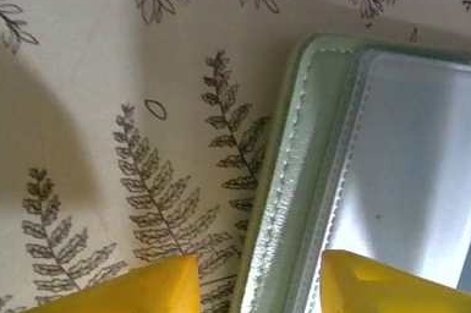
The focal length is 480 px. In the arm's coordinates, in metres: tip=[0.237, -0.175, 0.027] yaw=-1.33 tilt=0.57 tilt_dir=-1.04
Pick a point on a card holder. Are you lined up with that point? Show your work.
Card holder: at (431, 150)
Spot straight below the gripper: (227, 243)
Offset right in the picture ≈ 0.052 m
Offset up in the picture ≈ 0.014 m
Picture right, in the arm's axes = (cos(yaw), sin(yaw)) = (cos(-1.33), sin(-1.33)) = (0.238, -0.971)
Picture up, in the arm's axes = (-sin(yaw), cos(yaw)) = (0.971, 0.238)
Move = offset right × picture right + offset up × picture up = 0.052 × (0.238, -0.971) + 0.014 × (0.971, 0.238) = (0.026, -0.047) m
Goal = tip + move = (0.237, -0.175) + (0.026, -0.047) = (0.263, -0.222) m
Distance to move = √(0.026² + (-0.047)²) = 0.054 m
Lined up (within 0.02 m)? 0.054 ≥ 0.02, so no
